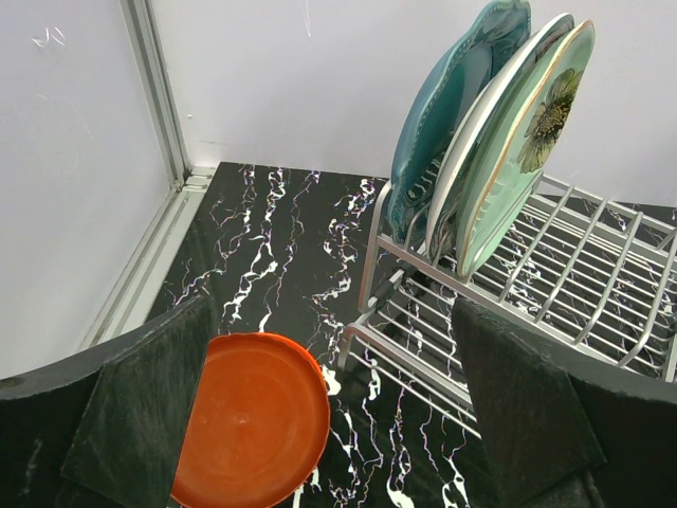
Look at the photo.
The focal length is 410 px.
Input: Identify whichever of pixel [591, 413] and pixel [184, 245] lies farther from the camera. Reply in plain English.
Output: Of pixel [591, 413] and pixel [184, 245], the one with the larger depth is pixel [184, 245].
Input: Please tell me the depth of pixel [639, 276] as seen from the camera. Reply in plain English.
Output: From the lens, pixel [639, 276] is about 24.4 inches away.
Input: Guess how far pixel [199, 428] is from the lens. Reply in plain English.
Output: The picture puts pixel [199, 428] at a depth of 16.1 inches.
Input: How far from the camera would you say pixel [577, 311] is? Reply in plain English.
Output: The range from the camera to pixel [577, 311] is 21.9 inches.
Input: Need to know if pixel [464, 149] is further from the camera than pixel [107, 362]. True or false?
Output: true
